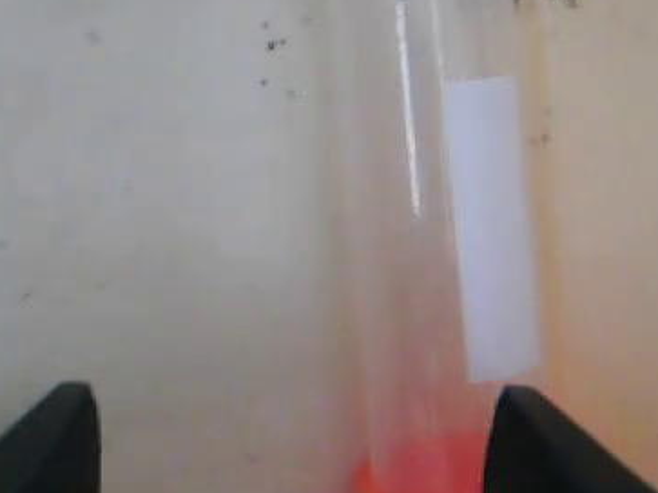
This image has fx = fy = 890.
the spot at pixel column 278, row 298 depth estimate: 14.7 centimetres
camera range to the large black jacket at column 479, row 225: not in the image
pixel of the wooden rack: no wooden rack in view
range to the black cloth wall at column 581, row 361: not in frame
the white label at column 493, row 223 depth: 14.5 centimetres
